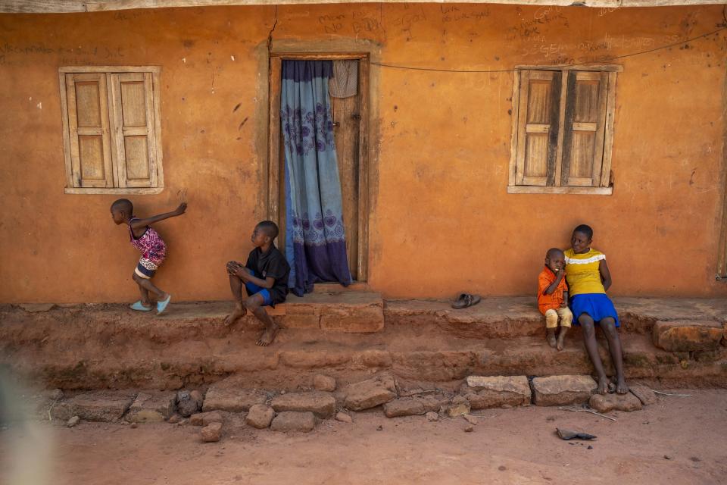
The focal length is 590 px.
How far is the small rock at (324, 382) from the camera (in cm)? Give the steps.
Edge pixels: (312, 383), (336, 383)
True span ~ 19.2 cm
Apparent span = 336 - 312 = 24 px
Distance from the camera = focal length * true span / apparent span = 590 * 19.2 / 24 = 472.0 cm
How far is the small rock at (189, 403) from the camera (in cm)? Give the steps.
Edge pixels: (175, 403), (203, 403)
True span ~ 21.9 cm
Apparent span = 203 - 175 = 28 px
Distance from the camera = focal length * true span / apparent span = 590 * 21.9 / 28 = 461.5 cm
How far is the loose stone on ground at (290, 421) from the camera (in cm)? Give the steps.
Edge pixels: (271, 421), (316, 421)
True span ~ 33.1 cm
Apparent span = 316 - 271 = 45 px
Distance from the camera = focal length * true span / apparent span = 590 * 33.1 / 45 = 434.0 cm
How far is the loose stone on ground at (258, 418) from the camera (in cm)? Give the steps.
Edge pixels: (246, 416), (274, 416)
True span ~ 21.6 cm
Apparent span = 274 - 246 = 28 px
Distance from the camera = focal length * true span / apparent span = 590 * 21.6 / 28 = 455.1 cm
